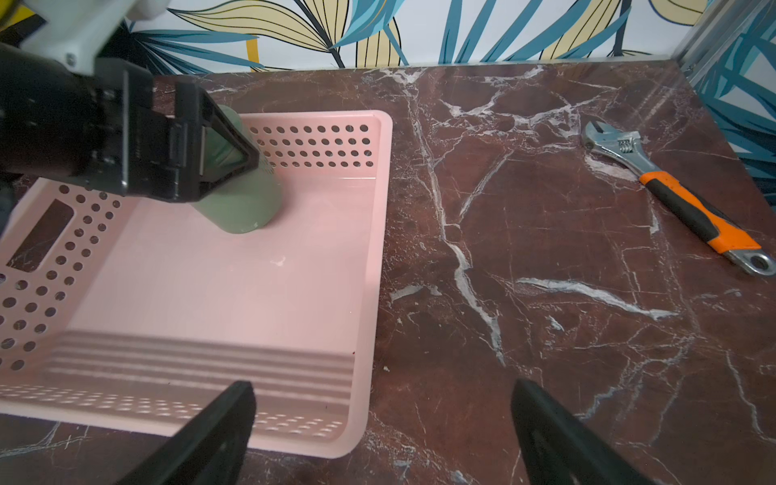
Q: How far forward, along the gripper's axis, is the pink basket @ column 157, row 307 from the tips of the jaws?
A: 15.7 cm more.
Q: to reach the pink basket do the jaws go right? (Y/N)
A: N.
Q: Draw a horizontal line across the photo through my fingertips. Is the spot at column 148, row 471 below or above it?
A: In the photo, the spot at column 148, row 471 is below the fingertips.
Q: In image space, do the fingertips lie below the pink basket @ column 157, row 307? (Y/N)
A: Y.
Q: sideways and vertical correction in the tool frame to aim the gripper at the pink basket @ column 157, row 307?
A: Move 23.2 cm left and 9.6 cm down.
